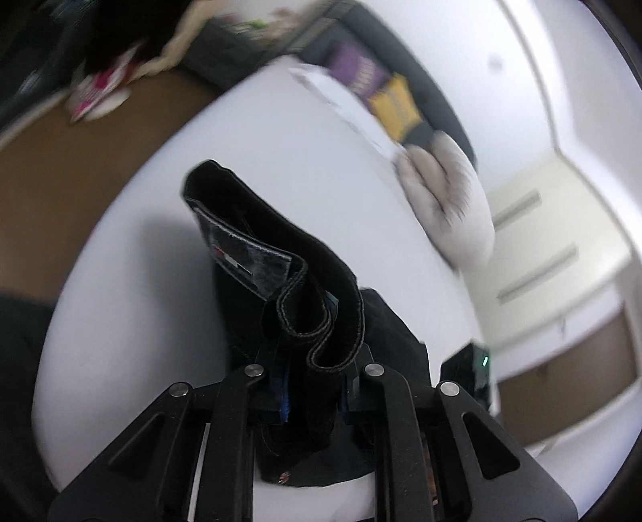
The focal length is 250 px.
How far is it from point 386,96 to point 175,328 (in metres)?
1.751

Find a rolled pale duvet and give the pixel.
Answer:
(450,201)

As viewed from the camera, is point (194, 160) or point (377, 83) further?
point (377, 83)

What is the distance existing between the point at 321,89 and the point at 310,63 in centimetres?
41.2

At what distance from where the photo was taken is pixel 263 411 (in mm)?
62

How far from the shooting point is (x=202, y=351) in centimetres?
20.6

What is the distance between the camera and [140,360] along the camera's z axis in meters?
0.159

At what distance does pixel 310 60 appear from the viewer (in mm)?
1243

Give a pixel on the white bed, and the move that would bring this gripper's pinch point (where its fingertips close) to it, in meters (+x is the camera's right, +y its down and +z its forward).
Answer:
(141, 321), offset (-0.155, 0.016, 0.044)

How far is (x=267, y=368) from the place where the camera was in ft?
0.257

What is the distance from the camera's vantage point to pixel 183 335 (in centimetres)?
20.1

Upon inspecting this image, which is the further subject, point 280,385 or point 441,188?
point 441,188

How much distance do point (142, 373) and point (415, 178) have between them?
1.548 metres

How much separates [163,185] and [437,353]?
78.7 cm

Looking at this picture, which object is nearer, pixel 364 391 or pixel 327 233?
pixel 364 391

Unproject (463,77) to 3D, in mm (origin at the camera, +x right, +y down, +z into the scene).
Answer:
(1193, -1508, 1293)

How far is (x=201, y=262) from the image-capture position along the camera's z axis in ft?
0.833

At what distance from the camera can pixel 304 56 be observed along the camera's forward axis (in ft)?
4.041

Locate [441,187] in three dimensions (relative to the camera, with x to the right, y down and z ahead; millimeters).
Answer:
(698, -426, 1204)
